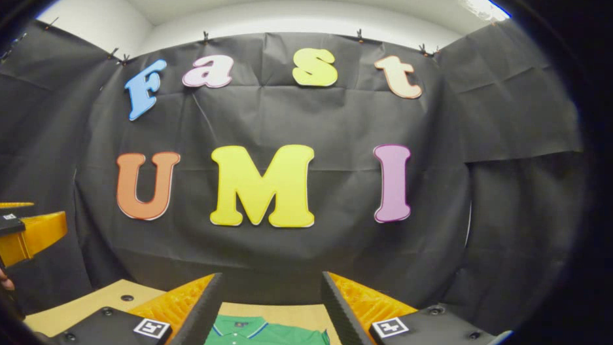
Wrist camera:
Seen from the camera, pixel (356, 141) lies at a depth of seventy-seven centimetres.
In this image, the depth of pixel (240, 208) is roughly sixty-eight centimetres.
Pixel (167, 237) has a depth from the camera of sixty-one centimetres.
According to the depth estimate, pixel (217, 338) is thirty-six centimetres from the camera.
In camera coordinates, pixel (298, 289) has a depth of sixty-five centimetres.
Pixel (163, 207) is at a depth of sixty-two centimetres.
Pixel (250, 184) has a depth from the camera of sixty-nine centimetres.
